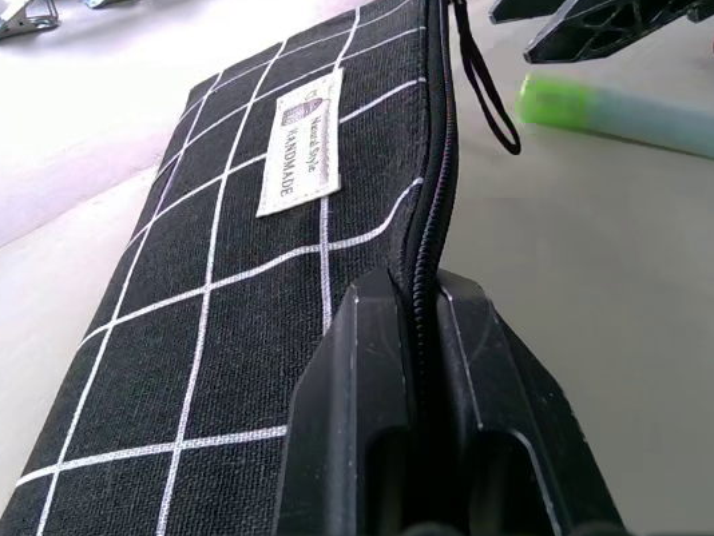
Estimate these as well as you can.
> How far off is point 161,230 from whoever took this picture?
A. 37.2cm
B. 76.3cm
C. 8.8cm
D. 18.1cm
D
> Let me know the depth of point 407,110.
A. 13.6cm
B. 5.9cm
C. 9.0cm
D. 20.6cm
A
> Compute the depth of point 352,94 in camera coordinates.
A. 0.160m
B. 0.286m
A
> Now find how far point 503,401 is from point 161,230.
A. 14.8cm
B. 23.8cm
A
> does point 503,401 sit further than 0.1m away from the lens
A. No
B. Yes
A
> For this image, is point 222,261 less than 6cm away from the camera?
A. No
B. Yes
A
